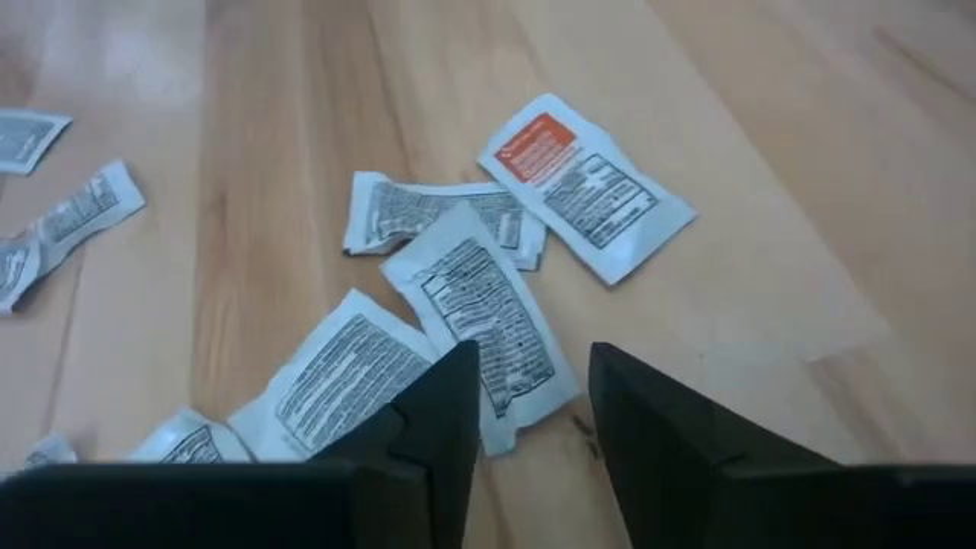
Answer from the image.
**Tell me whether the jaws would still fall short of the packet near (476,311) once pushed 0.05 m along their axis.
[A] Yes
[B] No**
[B] No

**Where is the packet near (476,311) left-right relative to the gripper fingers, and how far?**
0.014 m left

